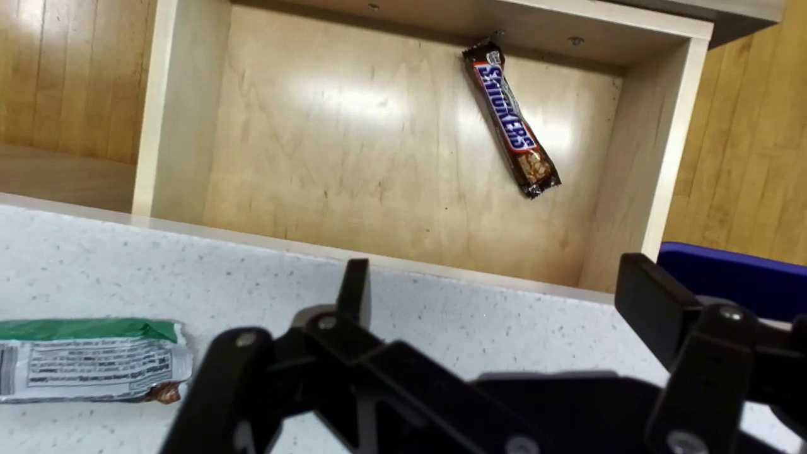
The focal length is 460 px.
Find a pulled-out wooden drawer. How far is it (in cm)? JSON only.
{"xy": [353, 170], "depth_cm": 40.8}
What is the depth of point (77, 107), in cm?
104.7
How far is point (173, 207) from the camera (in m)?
0.348
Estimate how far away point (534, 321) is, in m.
0.266
